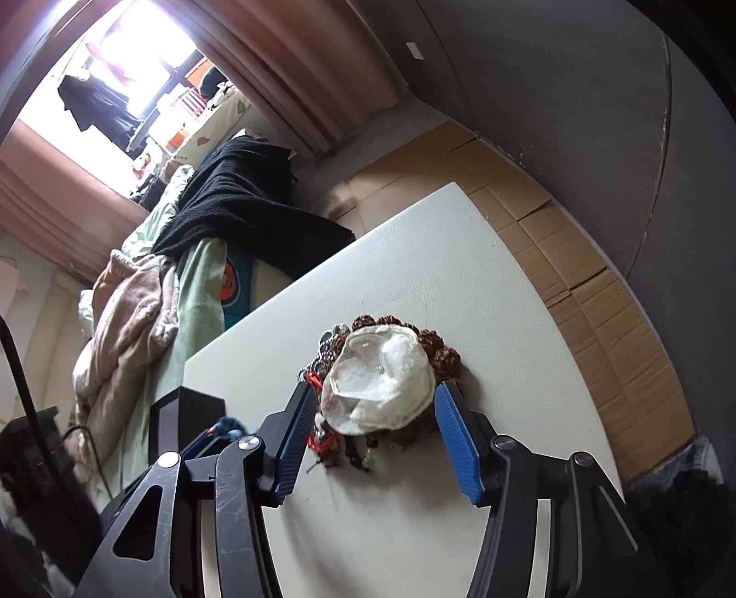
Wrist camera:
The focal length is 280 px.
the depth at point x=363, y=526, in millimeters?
Close to 153 mm.
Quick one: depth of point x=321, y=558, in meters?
About 0.153 m.
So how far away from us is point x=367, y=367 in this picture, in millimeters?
Maybe 174 mm.
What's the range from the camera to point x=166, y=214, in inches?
Maybe 33.6 in.
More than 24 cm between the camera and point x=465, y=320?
no
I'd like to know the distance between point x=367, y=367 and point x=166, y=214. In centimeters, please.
The distance is about 114.7 cm.
